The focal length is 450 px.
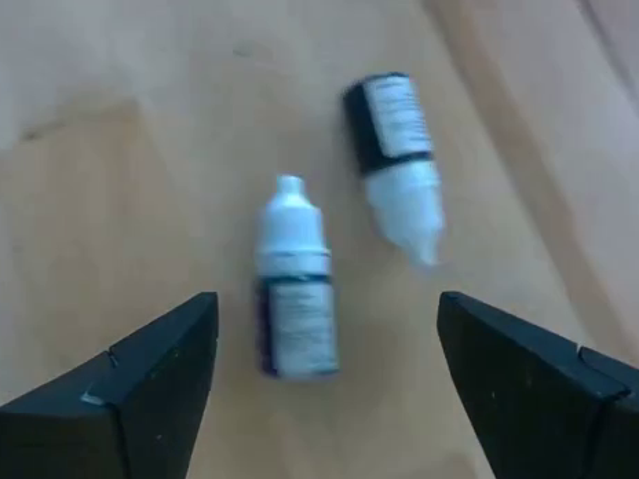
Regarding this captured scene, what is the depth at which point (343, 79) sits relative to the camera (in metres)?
0.127

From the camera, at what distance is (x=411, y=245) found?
110mm

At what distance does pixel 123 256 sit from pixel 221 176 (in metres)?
0.034

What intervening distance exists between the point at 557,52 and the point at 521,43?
0.035 ft

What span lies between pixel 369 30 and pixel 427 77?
21 millimetres

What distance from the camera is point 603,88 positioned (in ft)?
0.435

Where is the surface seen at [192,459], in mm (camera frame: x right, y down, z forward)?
(-32, 56, 111)

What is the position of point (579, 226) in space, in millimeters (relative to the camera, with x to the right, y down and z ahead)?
(72, -4, 127)

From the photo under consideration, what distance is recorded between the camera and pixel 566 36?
0.439 ft

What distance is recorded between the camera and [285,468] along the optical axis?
0.113 m

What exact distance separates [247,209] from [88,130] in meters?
0.049

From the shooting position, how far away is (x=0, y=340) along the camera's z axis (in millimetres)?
111

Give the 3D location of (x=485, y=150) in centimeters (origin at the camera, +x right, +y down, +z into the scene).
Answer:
(4.6, -2.5, 12.8)

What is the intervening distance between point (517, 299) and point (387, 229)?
0.140 ft

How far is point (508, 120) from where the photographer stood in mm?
129

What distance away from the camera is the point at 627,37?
0.135 m

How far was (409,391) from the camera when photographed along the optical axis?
118 millimetres
